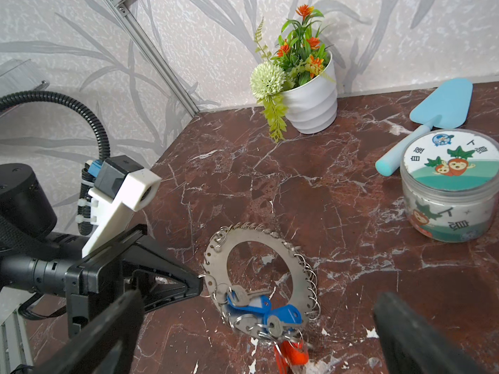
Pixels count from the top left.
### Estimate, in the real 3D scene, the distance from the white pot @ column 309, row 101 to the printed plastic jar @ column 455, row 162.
24.3 centimeters

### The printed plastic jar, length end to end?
11.4 centimeters

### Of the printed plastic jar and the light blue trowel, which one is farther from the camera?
The light blue trowel

